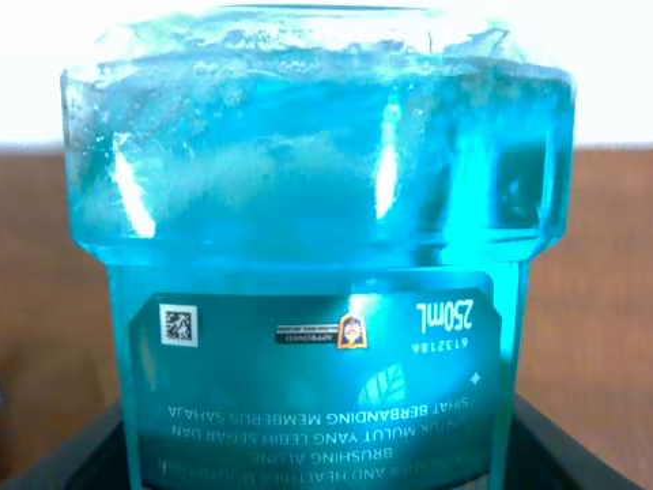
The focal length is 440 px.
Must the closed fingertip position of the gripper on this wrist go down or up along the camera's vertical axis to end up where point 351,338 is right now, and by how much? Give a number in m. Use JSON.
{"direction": "up", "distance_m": 0.023}

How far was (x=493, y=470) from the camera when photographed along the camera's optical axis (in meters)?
0.07

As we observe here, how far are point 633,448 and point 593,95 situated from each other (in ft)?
0.62

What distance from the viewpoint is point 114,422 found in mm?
72

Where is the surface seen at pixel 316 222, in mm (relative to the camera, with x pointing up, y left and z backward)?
(3, 1, -56)

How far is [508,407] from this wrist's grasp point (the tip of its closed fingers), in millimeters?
40

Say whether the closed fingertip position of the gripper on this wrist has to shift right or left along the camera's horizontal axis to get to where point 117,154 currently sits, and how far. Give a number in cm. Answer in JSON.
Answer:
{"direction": "left", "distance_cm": 2.6}

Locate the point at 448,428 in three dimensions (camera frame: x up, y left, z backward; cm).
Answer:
(-2.5, -1.7, -6.1)

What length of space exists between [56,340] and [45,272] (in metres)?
0.05

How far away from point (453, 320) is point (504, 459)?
0.03 metres

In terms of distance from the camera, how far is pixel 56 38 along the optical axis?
0.870 ft

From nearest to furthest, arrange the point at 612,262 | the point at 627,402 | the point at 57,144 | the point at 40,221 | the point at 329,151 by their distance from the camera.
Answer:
the point at 329,151
the point at 627,402
the point at 612,262
the point at 40,221
the point at 57,144

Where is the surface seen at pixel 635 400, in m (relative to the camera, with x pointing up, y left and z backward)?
(-0.073, -0.146, -0.209)

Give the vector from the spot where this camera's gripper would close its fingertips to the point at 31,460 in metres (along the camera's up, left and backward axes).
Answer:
(-0.083, 0.159, -0.141)

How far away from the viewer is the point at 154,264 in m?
0.06

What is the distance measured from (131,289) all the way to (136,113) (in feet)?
0.08

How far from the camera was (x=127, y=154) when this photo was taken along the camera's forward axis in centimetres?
5.8

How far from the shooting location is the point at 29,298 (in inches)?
11.24

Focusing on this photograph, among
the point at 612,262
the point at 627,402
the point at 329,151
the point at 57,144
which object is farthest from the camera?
the point at 57,144

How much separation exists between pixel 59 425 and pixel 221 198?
254 mm

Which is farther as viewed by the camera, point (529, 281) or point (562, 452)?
point (529, 281)

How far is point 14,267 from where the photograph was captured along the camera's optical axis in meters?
0.30

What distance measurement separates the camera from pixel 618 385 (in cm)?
21.3

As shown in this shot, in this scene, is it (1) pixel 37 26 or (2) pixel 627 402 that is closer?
(2) pixel 627 402

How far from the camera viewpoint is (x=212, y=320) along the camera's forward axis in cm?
5.7

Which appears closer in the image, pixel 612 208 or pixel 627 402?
pixel 627 402

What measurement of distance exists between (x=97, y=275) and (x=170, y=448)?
26.0cm
